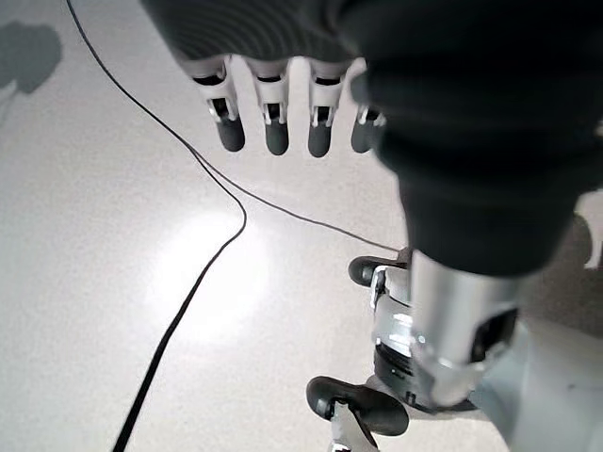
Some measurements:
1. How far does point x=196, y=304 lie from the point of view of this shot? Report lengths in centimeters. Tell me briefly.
The distance between the lens and point x=196, y=304 is 61.1 cm.
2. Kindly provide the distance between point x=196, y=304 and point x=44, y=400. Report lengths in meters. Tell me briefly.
The 3D distance between point x=196, y=304 and point x=44, y=400 comes to 0.367 m.
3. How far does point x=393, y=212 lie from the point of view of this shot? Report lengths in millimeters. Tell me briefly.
The estimated depth of point x=393, y=212 from the camera is 606 mm.
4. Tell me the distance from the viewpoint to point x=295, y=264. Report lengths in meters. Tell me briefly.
Point x=295, y=264 appears at a camera distance of 0.605 m.
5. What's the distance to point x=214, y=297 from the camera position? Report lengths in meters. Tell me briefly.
Point x=214, y=297 has a depth from the camera of 0.610 m.
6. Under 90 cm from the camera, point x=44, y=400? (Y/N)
Y
